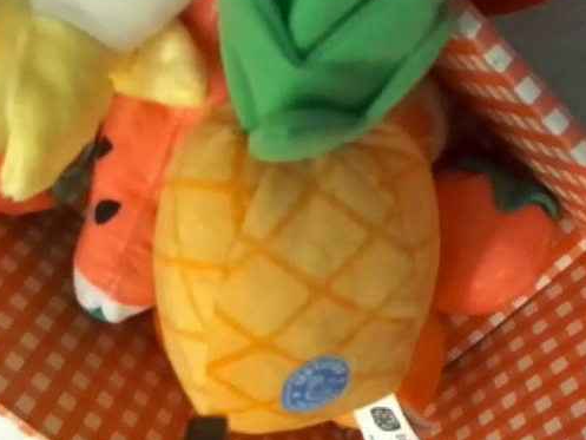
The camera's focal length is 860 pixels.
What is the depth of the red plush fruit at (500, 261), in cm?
27.6
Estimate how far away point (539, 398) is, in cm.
29.3
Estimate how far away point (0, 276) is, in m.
0.289
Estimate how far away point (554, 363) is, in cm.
29.6
